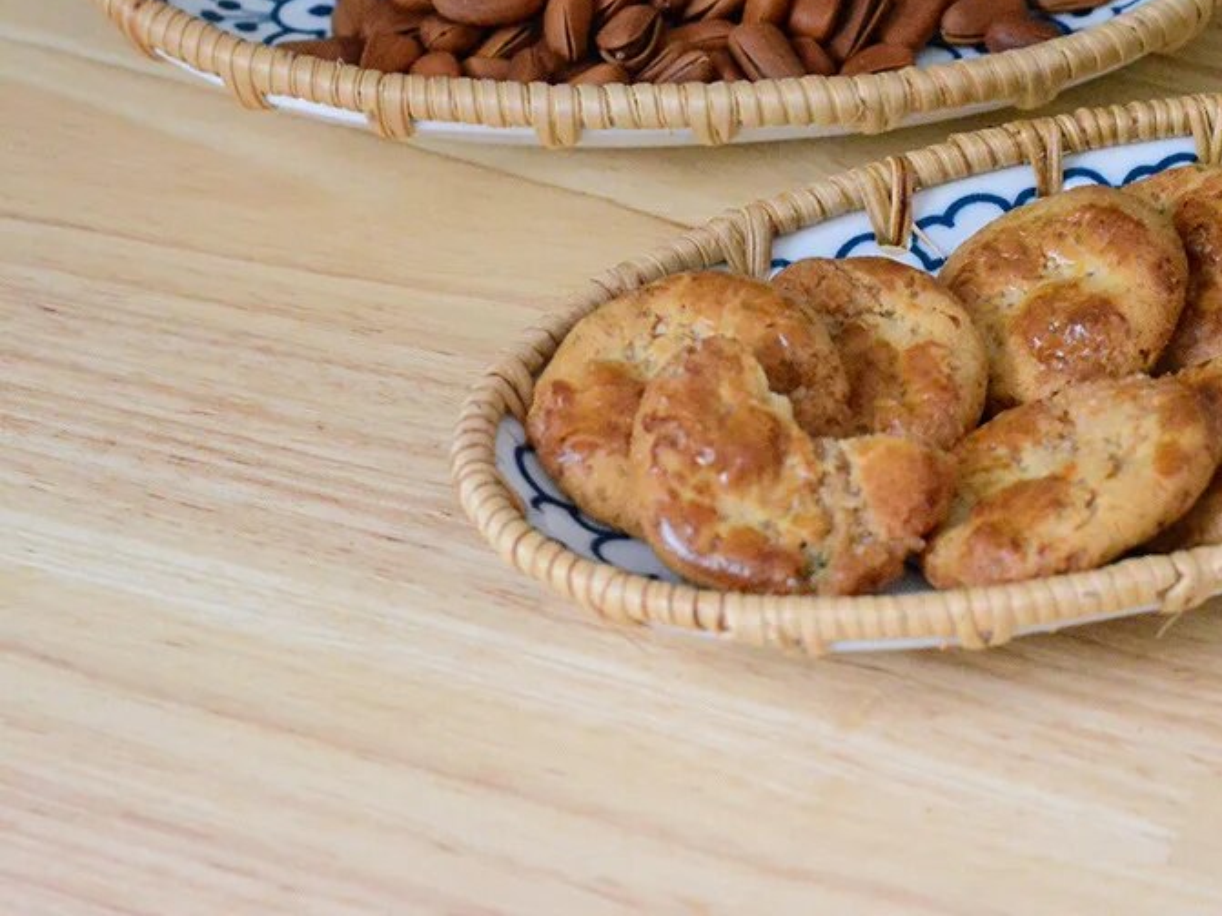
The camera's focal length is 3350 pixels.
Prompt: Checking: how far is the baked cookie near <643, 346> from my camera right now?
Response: The baked cookie near <643, 346> sits about 61.0 cm away.

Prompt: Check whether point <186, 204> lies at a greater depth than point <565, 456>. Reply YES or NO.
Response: YES

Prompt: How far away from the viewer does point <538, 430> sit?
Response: 60.5 cm from the camera.

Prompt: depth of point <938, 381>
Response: Somewhere near 60.3 cm.

